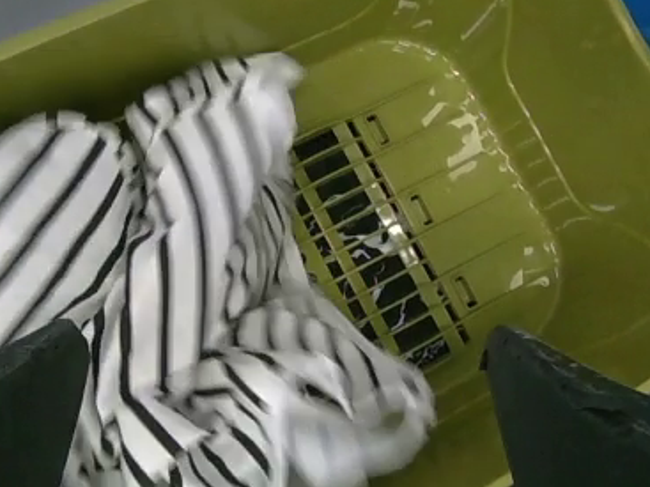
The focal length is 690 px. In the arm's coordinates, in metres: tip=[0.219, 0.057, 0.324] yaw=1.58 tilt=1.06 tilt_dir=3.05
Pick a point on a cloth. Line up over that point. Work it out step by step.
Cloth: pixel (238, 401)
Spot straight below the gripper: (220, 367)
Offset right in the image: about 0.009 m
Offset up in the image: about -0.016 m
Image right, in the arm's axes = (cos(yaw), sin(yaw)) = (cos(1.58), sin(1.58)) = (-0.009, 1.000)
Image up, in the arm's axes = (-sin(yaw), cos(yaw)) = (-1.000, -0.009)
Move = offset right * image right + offset up * image up = 0.009 * (-0.009, 1.000) + (-0.016) * (-1.000, -0.009) = (0.016, 0.009) m
Goal = tip + move = (0.219, 0.057) + (0.016, 0.009) = (0.235, 0.066) m
Length of the move = sqrt(0.016^2 + 0.009^2) = 0.018 m
Lined up before moving (within 0.02 m)? 0.018 < 0.02, so yes
